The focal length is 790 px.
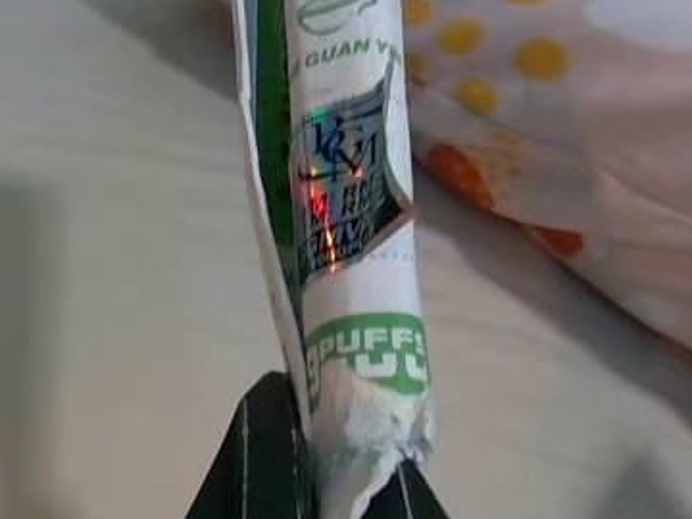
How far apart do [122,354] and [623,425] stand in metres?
0.163

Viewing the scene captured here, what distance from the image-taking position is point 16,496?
0.193 meters

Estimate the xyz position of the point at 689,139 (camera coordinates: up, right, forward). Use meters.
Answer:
(0.036, 0.103, 0.252)

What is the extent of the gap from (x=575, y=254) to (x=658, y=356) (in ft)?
0.150

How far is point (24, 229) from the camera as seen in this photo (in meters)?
0.256

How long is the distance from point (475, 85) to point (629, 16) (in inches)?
2.09

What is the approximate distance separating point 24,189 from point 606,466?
215mm

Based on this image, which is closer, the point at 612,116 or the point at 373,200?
the point at 373,200

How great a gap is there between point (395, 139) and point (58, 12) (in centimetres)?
31.6

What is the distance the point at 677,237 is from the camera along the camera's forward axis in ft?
0.869

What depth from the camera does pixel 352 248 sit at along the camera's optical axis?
9.0 cm

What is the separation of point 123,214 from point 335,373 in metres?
0.209

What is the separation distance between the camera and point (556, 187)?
285 mm

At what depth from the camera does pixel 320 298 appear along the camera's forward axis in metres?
0.088

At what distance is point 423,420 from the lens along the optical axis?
3.20 inches

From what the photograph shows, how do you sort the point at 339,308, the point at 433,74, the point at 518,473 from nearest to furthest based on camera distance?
the point at 339,308 < the point at 518,473 < the point at 433,74

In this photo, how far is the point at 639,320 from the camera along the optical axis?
302 mm

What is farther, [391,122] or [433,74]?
[433,74]

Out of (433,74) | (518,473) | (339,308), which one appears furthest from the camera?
(433,74)

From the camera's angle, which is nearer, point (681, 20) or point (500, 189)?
point (681, 20)

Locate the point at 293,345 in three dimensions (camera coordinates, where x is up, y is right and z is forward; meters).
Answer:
(-0.010, -0.006, 0.089)

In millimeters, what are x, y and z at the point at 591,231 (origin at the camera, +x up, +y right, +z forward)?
(10, 86, 289)

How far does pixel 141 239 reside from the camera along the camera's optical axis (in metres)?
0.267
